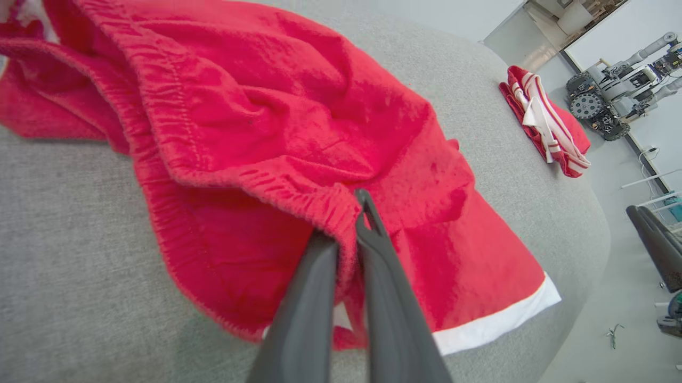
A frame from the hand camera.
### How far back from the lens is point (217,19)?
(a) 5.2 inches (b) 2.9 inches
a

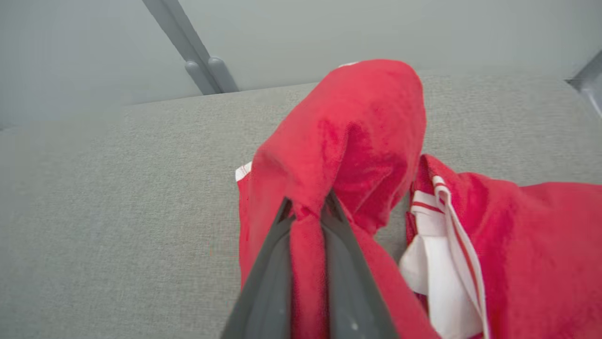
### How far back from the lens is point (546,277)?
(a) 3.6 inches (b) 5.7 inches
b

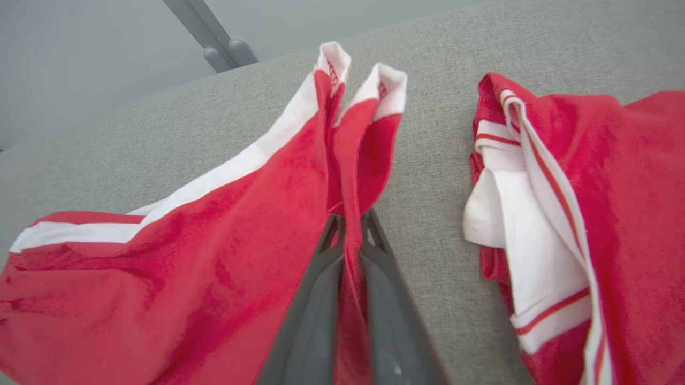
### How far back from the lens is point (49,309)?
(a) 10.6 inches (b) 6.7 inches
b

